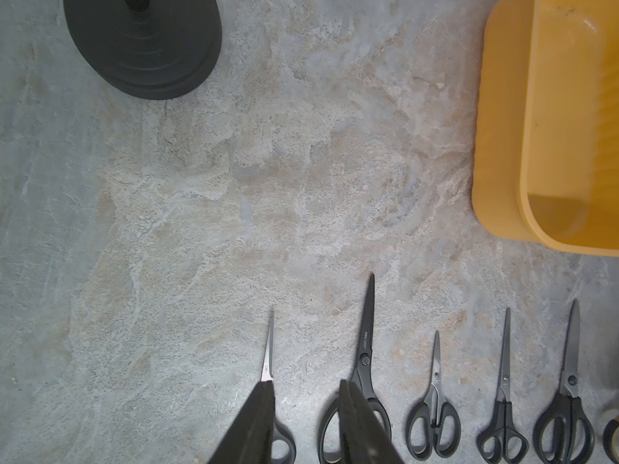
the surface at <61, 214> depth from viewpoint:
20 centimetres
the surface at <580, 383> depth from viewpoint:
28 centimetres
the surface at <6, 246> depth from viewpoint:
20 centimetres
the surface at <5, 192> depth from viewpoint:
20 centimetres
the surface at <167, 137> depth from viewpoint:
22 centimetres
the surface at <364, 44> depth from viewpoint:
24 centimetres
